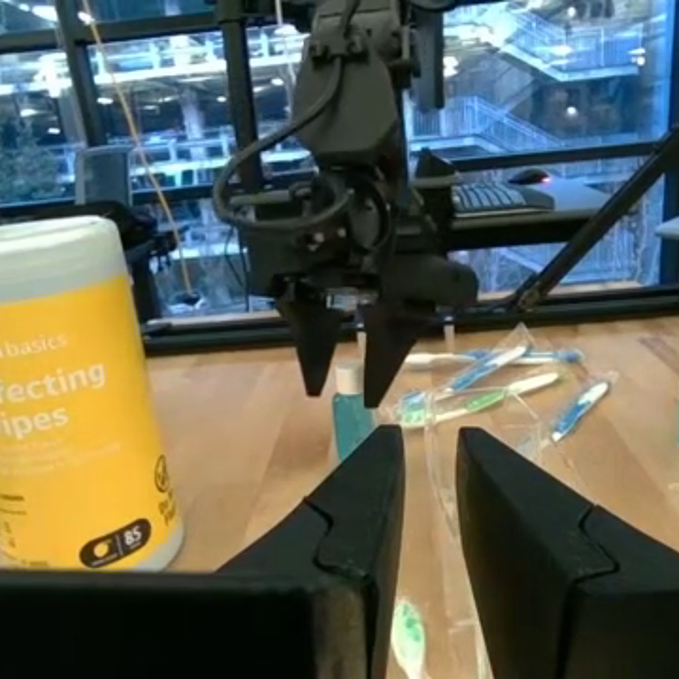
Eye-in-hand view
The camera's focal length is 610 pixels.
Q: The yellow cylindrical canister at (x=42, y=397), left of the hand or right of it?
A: left
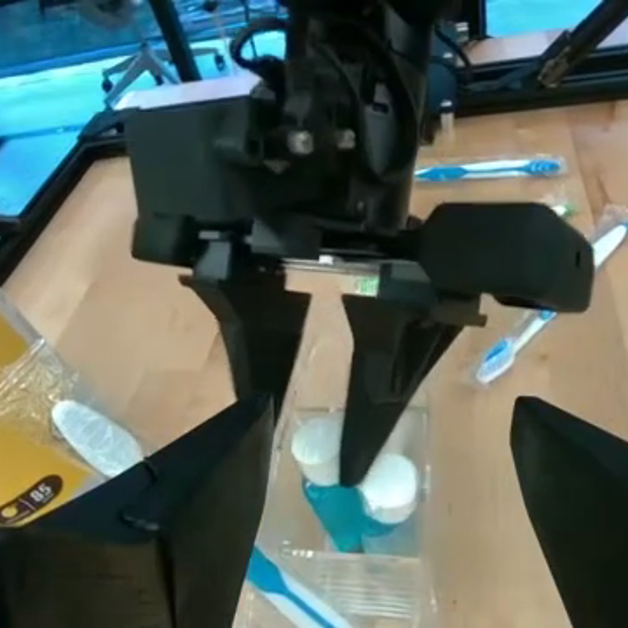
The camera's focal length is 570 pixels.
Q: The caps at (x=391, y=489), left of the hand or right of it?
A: right
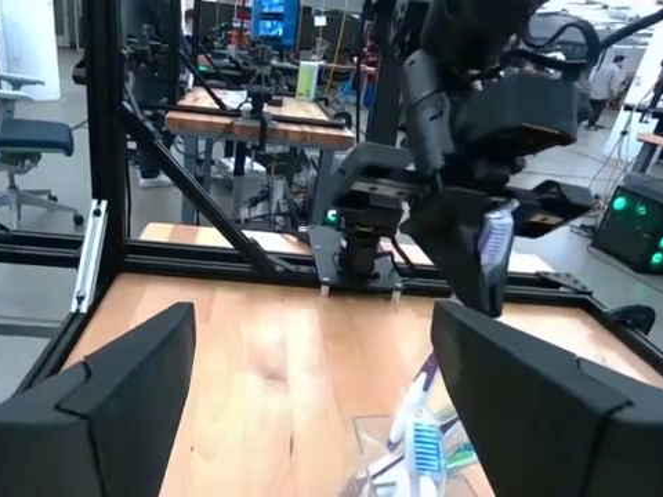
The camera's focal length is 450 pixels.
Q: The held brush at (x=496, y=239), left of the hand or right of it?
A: right
